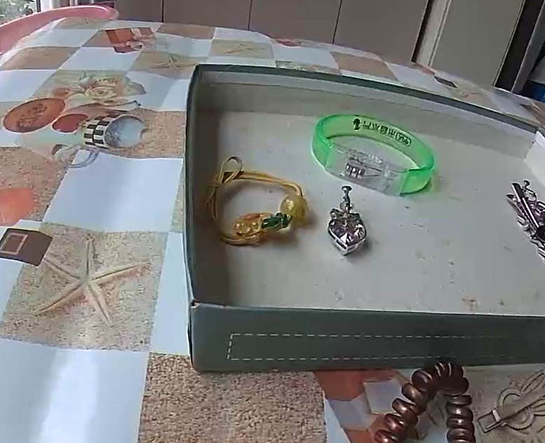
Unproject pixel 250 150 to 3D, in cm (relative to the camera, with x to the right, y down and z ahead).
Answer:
(-1.3, -4.3, 26.0)

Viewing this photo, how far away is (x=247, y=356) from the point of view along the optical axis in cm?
13.8

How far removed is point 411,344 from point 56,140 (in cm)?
22.8

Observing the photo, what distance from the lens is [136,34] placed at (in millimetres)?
430

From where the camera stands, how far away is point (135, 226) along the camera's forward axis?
0.197 metres

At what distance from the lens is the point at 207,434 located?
127mm

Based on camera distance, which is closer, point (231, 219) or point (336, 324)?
point (336, 324)

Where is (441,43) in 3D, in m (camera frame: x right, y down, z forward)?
(0.560, -0.632, 1.304)

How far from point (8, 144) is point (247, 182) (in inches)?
6.00

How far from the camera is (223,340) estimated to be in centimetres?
13.1

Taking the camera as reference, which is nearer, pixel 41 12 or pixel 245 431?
pixel 245 431

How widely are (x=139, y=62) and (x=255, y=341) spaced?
1.037 ft

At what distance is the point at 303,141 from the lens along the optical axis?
0.278 m

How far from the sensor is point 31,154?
0.228 metres

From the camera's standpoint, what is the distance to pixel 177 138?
26.7cm

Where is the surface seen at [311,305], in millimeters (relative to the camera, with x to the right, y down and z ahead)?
(16, 34, 172)

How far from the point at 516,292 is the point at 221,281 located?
0.152 m

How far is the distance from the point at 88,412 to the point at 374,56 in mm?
491

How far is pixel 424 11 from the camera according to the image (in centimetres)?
134.7

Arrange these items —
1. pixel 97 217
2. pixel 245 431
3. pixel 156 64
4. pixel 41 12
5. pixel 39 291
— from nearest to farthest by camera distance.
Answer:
pixel 245 431
pixel 39 291
pixel 97 217
pixel 156 64
pixel 41 12

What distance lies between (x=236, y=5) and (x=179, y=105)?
1245 mm

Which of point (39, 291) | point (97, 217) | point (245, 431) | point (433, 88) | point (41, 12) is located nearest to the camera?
point (245, 431)
